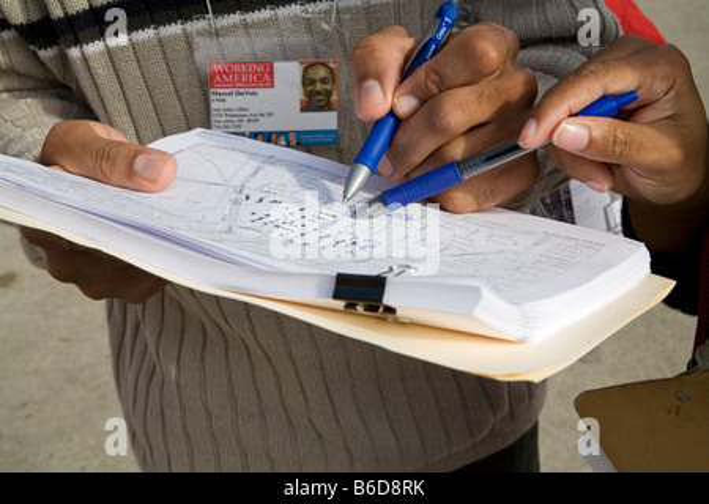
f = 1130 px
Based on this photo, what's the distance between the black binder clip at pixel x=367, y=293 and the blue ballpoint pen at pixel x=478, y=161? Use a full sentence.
The 3D distance between the black binder clip at pixel x=367, y=293 and the blue ballpoint pen at pixel x=478, y=161 comes to 135mm.
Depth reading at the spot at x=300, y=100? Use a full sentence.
The z-distance from the camera to the spot at x=300, y=100 is 715mm.
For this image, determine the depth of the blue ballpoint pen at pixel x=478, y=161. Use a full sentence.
From the viewpoint of this photo, the blue ballpoint pen at pixel x=478, y=161 is 617mm away.
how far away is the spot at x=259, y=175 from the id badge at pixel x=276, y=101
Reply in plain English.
Straight-line distance, the id badge at pixel x=276, y=101 to the spot at x=259, y=175: 84mm.
